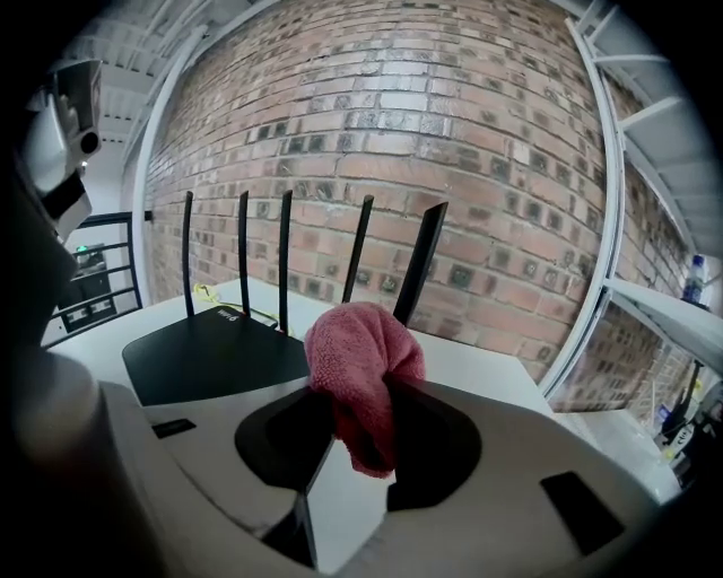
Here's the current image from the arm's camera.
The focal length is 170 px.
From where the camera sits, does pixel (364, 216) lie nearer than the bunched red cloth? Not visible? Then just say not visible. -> no
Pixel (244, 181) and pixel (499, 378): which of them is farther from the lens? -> pixel (244, 181)
